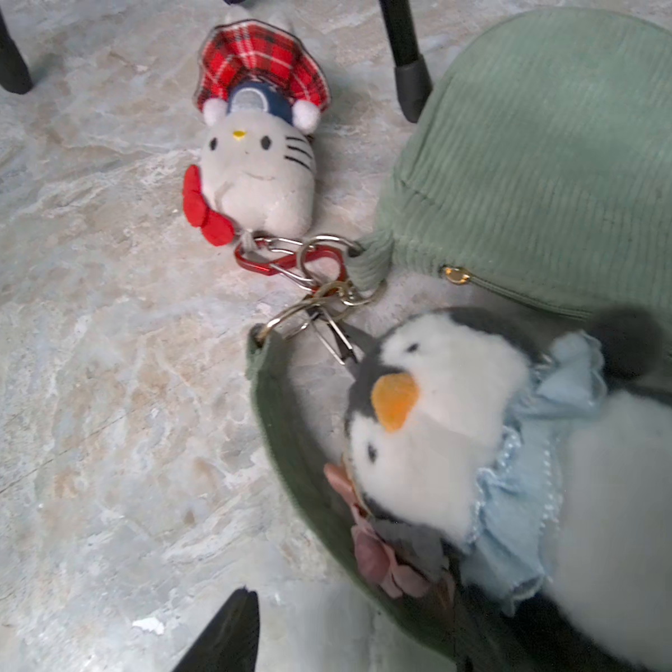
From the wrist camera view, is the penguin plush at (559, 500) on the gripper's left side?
no
